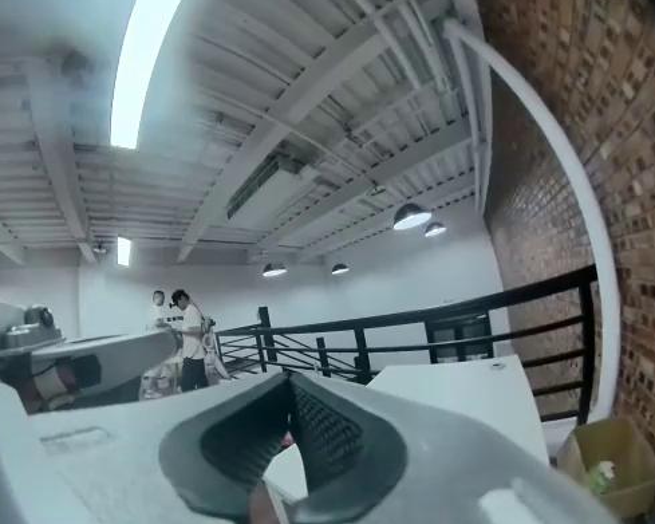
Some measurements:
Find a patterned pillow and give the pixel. Not visible.
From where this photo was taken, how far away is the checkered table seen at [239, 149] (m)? Checkered table not visible.
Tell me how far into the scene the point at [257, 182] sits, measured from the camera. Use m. 2.45
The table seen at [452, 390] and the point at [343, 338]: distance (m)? 5.94
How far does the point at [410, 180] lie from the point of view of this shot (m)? 3.85
